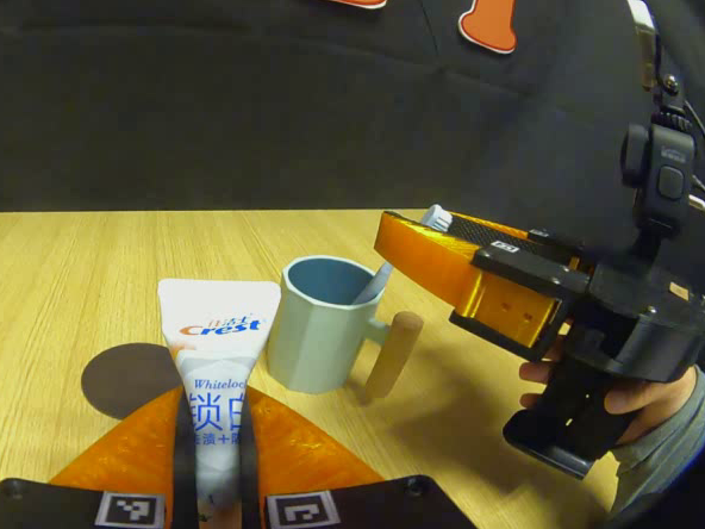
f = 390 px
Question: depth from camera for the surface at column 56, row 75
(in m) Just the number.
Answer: 0.320

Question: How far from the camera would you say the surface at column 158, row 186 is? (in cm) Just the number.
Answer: 50.7

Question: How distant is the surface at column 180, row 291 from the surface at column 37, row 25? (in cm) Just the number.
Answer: 47.9

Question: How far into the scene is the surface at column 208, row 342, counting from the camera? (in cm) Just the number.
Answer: 12.3

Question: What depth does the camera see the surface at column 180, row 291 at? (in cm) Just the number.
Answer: 13.2

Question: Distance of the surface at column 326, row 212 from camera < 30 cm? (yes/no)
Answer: no

